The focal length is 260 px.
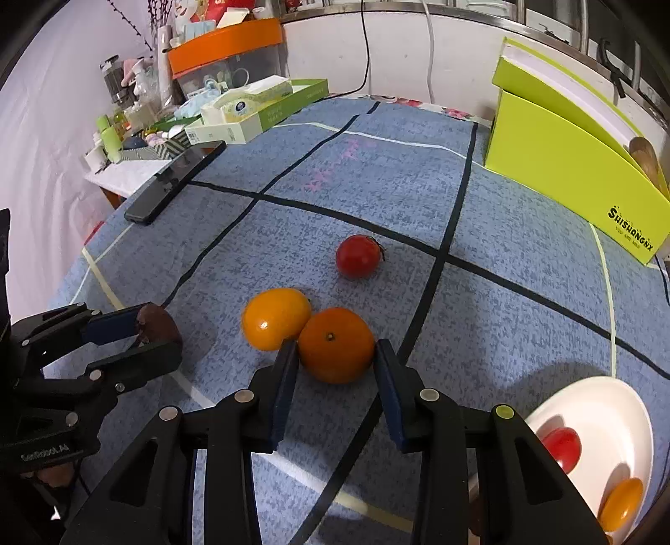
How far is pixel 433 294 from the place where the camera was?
0.148 m

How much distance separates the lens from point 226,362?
0.135 meters

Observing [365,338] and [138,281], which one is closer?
[365,338]

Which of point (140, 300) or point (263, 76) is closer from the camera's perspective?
point (140, 300)

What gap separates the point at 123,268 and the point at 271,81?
34.9 centimetres

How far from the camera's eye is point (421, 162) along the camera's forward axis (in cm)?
22.9

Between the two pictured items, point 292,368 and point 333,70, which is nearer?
point 292,368

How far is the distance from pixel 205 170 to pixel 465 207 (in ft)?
0.960

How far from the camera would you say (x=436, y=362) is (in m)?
0.124

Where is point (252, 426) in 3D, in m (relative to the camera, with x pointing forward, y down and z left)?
(0.067, 0.044, 0.025)

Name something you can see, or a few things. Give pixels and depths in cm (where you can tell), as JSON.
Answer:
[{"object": "orange mandarin", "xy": [335, 343], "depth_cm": 10.7}, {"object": "red cherry tomato", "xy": [358, 255], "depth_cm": 14.8}, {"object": "yellow tomato", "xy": [274, 318], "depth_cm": 12.3}, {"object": "date", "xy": [161, 325], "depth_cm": 11.4}, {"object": "white plate", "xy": [594, 394]}, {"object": "lime green box", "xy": [565, 167]}]

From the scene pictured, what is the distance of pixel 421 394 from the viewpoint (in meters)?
0.078

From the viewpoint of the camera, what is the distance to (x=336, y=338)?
0.353ft

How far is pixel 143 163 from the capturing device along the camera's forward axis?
1.243 ft

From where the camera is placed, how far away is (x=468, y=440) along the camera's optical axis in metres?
0.063

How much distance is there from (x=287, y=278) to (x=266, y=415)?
10.3cm

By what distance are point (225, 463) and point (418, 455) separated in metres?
0.092

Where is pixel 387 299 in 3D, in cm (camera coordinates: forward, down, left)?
(14.9, 1.0, -3.2)
